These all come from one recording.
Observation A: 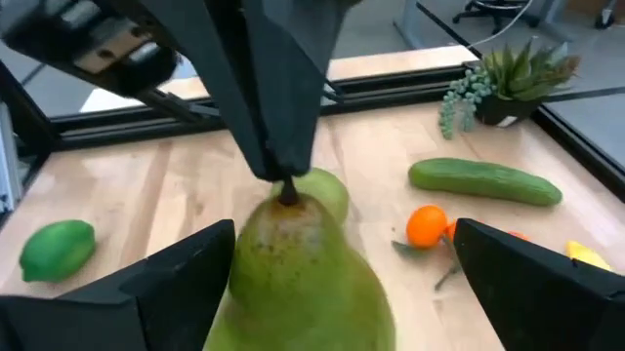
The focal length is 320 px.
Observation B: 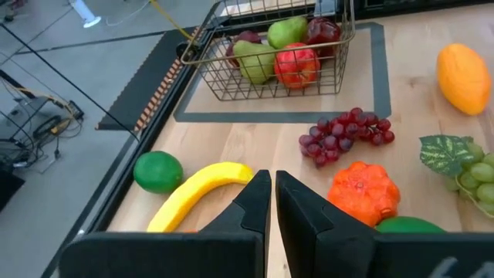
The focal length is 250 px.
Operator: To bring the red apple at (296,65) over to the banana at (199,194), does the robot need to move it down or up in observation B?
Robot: Down.
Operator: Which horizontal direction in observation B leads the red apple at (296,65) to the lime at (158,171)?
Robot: Left.
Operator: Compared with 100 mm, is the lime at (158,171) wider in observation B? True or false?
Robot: False.
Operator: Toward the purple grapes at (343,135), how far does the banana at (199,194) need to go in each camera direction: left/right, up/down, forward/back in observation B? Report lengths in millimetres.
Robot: Right 206 mm; up 88 mm; back 24 mm.
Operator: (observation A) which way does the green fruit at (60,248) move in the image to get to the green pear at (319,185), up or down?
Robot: Up.
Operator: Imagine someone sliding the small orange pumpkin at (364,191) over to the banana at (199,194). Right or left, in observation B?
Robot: Left.
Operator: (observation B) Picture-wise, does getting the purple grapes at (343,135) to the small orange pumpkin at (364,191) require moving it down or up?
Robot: Down.
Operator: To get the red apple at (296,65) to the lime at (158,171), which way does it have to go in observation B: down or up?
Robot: Down.
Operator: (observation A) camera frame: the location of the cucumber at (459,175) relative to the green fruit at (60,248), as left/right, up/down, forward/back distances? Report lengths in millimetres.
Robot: Right 413 mm; up 71 mm; forward 47 mm.
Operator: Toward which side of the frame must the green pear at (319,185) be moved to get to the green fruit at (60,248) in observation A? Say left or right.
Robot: Left.
